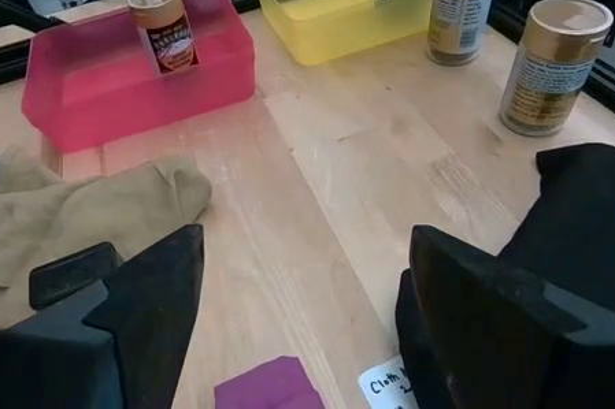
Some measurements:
Q: Robot, how far up or down in your own frame do you need to shift to line up with the purple cloth located at (273, 387)?
[A] up: 174 mm [B] down: 174 mm
A: B
Q: Range to the purple cloth located at (273, 387)?
[A] 722 mm [B] 449 mm [C] 173 mm [D] 279 mm
A: D
Q: Along the gripper's forward direction, how far do the fingertips have left to the white tag located at (386, 387)?
[A] 86 mm [B] 178 mm [C] 124 mm [D] 256 mm
A: C
